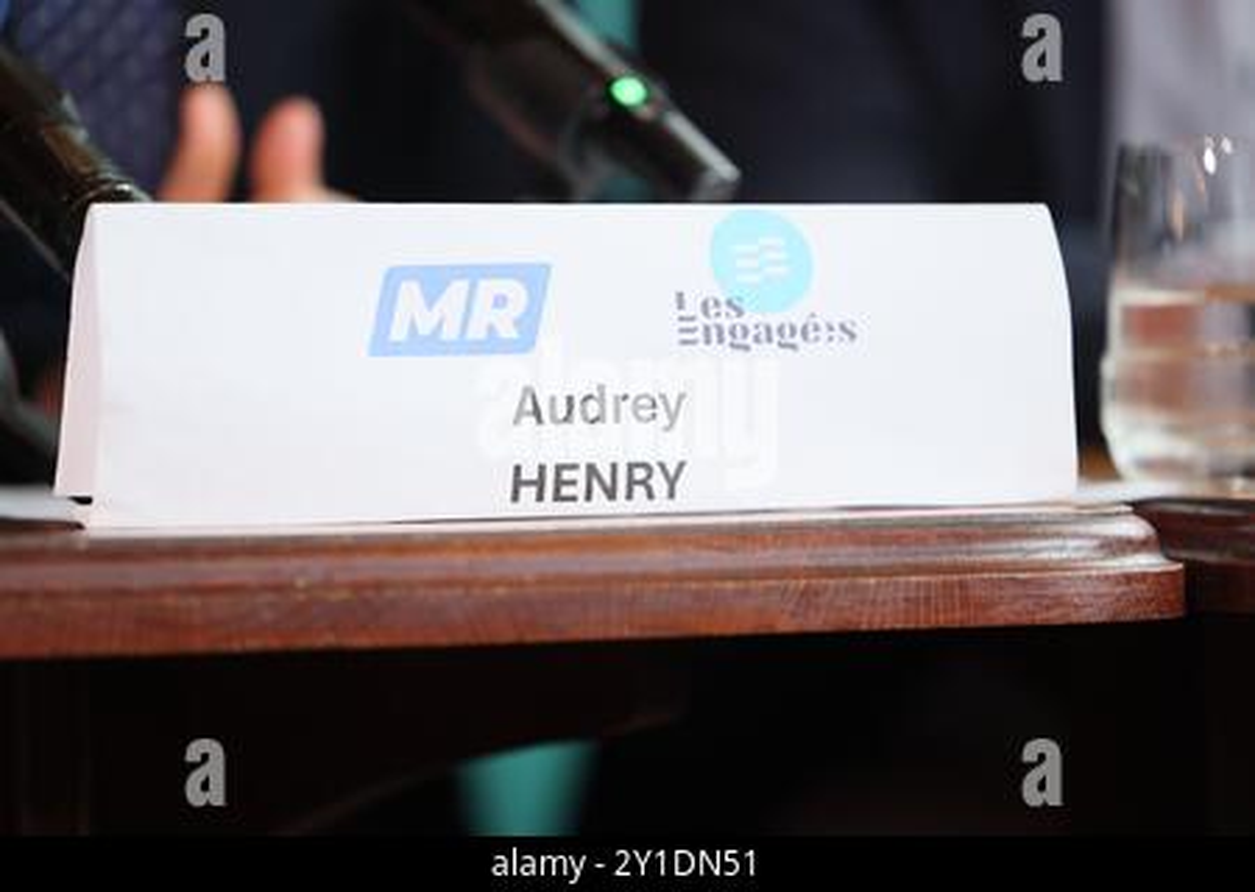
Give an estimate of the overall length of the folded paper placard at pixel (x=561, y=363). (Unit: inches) 11.6
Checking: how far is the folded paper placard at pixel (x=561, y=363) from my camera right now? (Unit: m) 0.764
